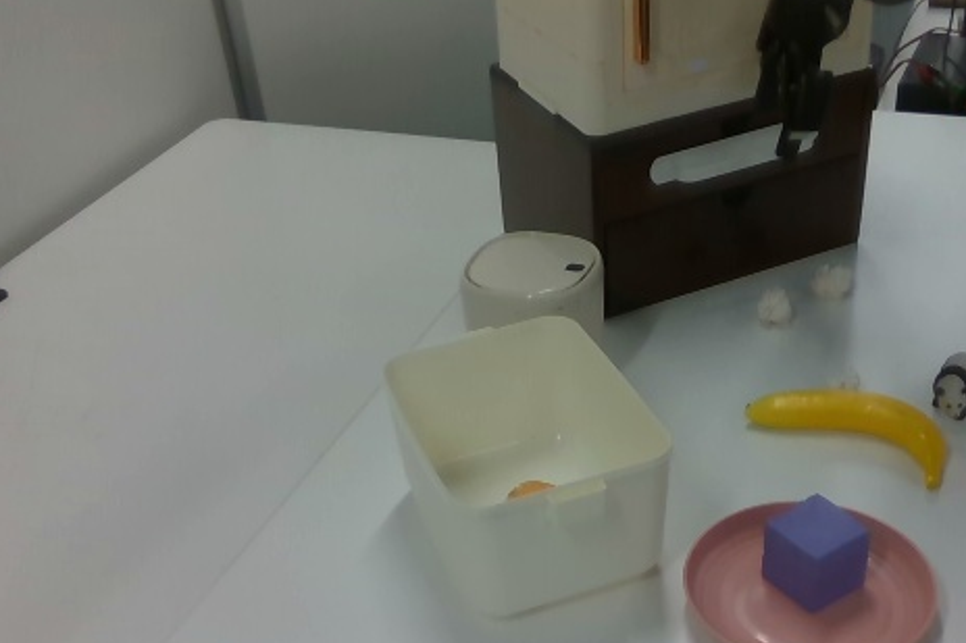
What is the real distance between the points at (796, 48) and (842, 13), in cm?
5.4
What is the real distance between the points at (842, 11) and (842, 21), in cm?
1.3
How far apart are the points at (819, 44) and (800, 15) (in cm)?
3.6
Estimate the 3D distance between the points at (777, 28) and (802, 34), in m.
0.025
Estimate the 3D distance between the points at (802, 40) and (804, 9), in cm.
3.1
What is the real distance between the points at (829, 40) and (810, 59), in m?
0.023
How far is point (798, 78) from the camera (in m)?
1.207
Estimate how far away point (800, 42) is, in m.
1.177
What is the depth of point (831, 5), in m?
1.150
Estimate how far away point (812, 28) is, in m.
1.164
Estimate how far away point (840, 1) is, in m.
1.150
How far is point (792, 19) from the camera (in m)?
1.165
